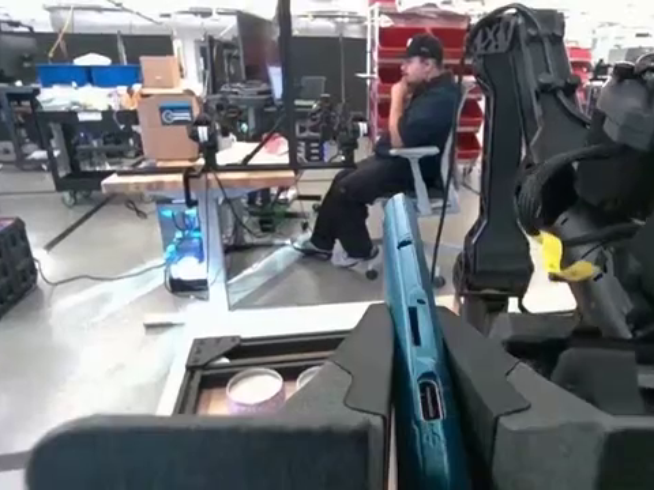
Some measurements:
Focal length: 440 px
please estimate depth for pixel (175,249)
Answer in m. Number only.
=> 2.554
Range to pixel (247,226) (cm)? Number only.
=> 310.2
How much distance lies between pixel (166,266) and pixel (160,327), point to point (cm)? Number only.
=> 45.1
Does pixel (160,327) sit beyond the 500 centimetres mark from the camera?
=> no
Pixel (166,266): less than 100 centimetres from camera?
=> no
